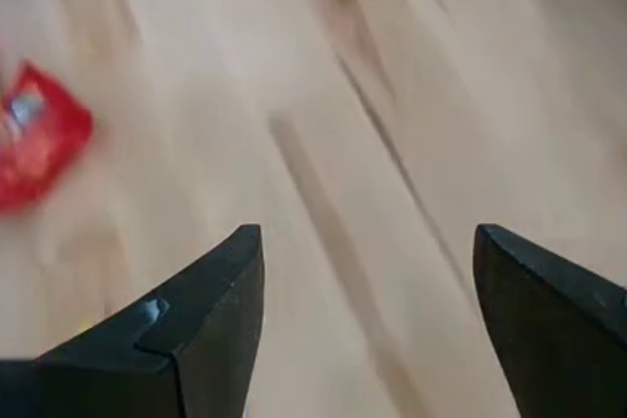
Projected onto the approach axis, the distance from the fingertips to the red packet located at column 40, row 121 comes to 16.1 centimetres.
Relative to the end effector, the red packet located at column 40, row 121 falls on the left.
